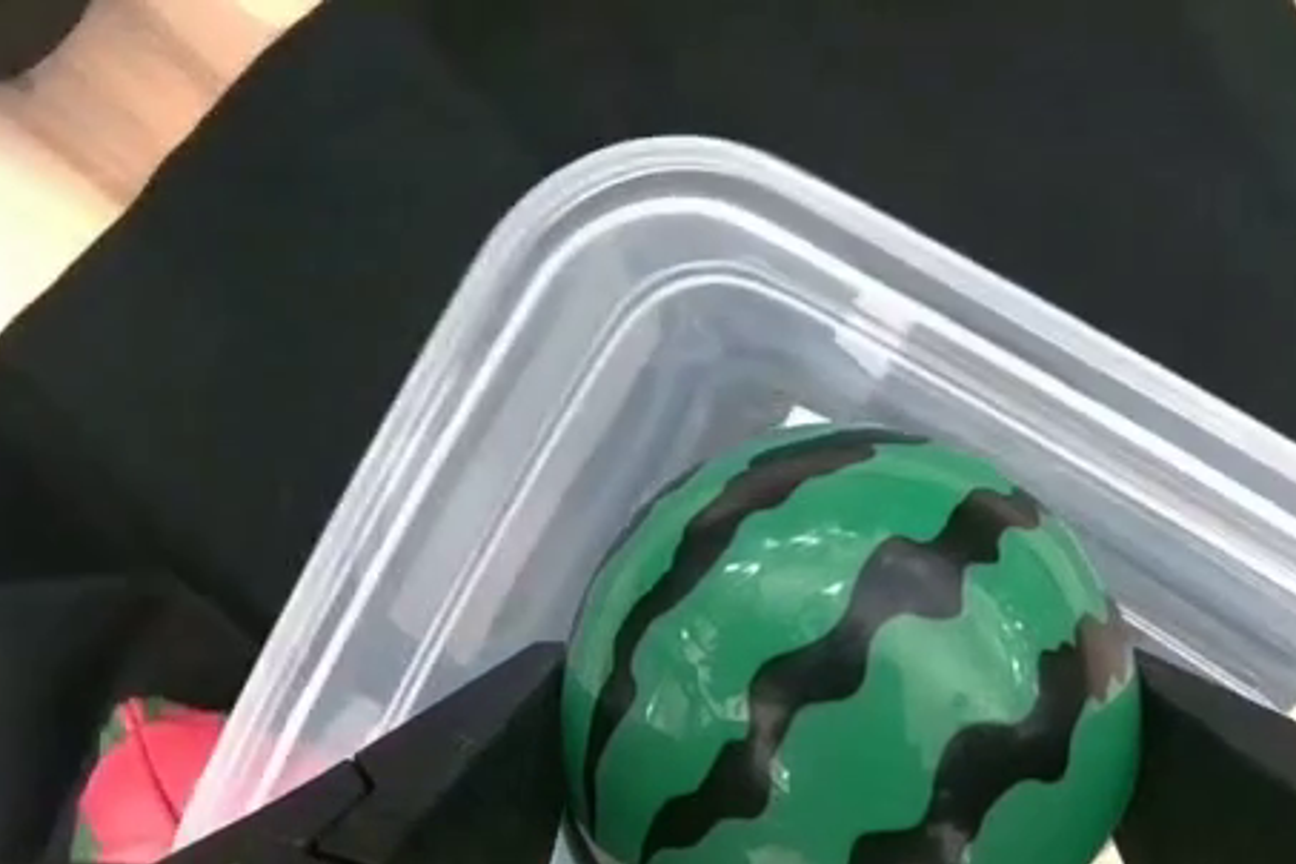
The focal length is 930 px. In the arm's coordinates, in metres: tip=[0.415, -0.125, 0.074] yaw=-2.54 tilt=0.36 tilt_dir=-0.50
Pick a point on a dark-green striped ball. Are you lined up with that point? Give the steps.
Dark-green striped ball: pixel (848, 750)
Where the gripper would land: (847, 681)
Offset right in the image ≈ 0.001 m
Offset up in the image ≈ 0.000 m
Image right, in the arm's axes = (cos(yaw), sin(yaw)) = (cos(-2.54), sin(-2.54)) = (-0.824, -0.566)
Image up, in the arm's axes = (-sin(yaw), cos(yaw)) = (0.566, -0.824)
Move = offset right × image right + offset up × image up = 0.001 × (-0.824, -0.566) + 0.000 × (0.566, -0.824) = (-0.001, -0.001) m
New position = tip + move = (0.415, -0.125) + (-0.001, -0.001) = (0.414, -0.126) m
Length of the move = √((-0.001)² + (-0.001)²) = 0.001 m
Lined up (within 0.02 m)? 0.001 < 0.02, so yes
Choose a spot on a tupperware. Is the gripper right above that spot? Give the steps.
Tupperware: pixel (470, 316)
Where the gripper would land: (847, 681)
Offset right in the image ≈ -0.042 m
Offset up in the image ≈ 0.041 m
Image right, in the arm's axes = (cos(yaw), sin(yaw)) = (cos(-2.54), sin(-2.54)) = (-0.824, -0.566)
Image up, in the arm's axes = (-sin(yaw), cos(yaw)) = (0.566, -0.824)
Move = offset right × image right + offset up × image up = -0.042 × (-0.824, -0.566) + 0.041 × (0.566, -0.824) = (0.058, -0.010) m
New position = tip + move = (0.415, -0.125) + (0.058, -0.010) = (0.473, -0.135) m
Length of the move = √(0.058² + (-0.010)²) = 0.059 m
Lined up (within 0.02 m)? 0.059 ≥ 0.02, so no
